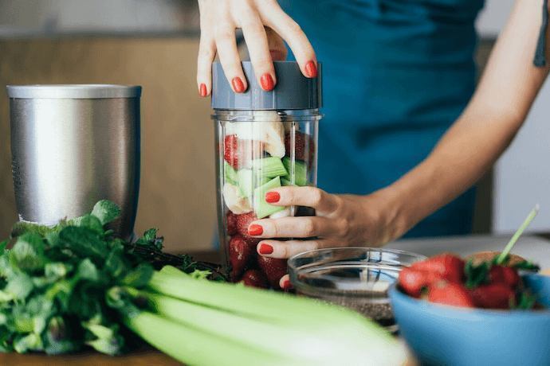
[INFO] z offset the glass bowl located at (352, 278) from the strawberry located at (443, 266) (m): 0.140
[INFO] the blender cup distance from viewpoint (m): 0.974
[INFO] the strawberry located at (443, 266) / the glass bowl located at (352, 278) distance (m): 0.151
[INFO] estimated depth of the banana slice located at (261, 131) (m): 0.971
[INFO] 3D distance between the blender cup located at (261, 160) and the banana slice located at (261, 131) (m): 0.026
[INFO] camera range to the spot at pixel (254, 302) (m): 0.806
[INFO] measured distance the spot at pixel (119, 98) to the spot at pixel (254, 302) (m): 0.309
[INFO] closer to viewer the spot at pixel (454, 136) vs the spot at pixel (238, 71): spot at pixel (238, 71)
